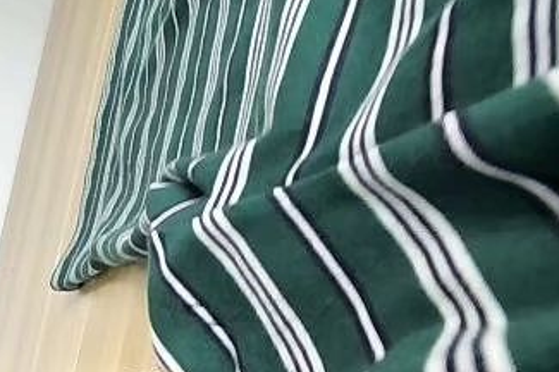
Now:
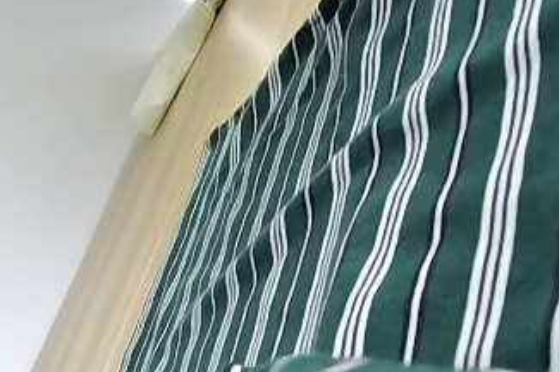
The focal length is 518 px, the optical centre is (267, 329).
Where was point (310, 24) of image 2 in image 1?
out of view
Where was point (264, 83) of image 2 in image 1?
out of view
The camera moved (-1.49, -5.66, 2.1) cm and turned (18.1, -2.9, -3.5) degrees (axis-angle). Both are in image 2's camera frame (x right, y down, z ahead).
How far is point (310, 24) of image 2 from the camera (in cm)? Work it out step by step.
Same point in image 1: out of view, so can't triangulate
Estimated depth ≈ 33.7 cm
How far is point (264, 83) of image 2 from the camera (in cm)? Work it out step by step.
Same point in image 1: out of view, so can't triangulate
Estimated depth ≈ 37.0 cm
